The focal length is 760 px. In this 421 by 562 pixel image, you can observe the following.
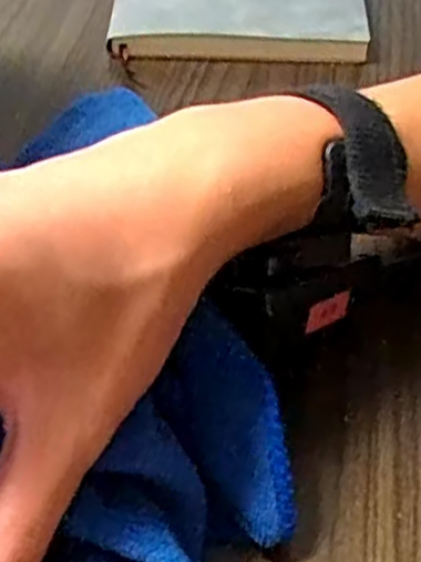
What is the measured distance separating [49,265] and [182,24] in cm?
27.8

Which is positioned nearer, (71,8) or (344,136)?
(344,136)

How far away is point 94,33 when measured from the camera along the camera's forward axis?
1.438 feet

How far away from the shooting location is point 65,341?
18.4 centimetres

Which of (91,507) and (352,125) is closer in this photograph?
(91,507)

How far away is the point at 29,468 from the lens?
0.184 m

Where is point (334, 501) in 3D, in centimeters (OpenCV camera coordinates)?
(4.3, 7.7, 26.2)

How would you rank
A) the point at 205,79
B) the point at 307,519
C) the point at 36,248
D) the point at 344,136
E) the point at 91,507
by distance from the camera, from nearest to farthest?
1. the point at 36,248
2. the point at 91,507
3. the point at 344,136
4. the point at 307,519
5. the point at 205,79

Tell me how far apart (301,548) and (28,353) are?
0.126 metres

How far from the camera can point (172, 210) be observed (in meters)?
0.204

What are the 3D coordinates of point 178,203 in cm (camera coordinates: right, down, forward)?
(-0.8, -2.1, 20.5)

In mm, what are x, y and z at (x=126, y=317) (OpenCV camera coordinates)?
(-21, 9, 193)

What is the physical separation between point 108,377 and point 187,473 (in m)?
0.057

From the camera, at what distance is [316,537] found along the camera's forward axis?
0.254 m

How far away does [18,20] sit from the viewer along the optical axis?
461 mm

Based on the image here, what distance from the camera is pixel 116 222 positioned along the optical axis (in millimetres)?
194

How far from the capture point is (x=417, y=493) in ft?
0.868

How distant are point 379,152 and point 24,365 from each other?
0.416ft

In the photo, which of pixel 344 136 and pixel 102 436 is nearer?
pixel 102 436

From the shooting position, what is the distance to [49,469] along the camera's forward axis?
186mm

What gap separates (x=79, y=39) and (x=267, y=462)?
0.972 ft

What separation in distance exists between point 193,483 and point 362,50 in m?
0.280

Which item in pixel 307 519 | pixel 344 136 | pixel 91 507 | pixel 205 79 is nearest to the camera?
pixel 91 507
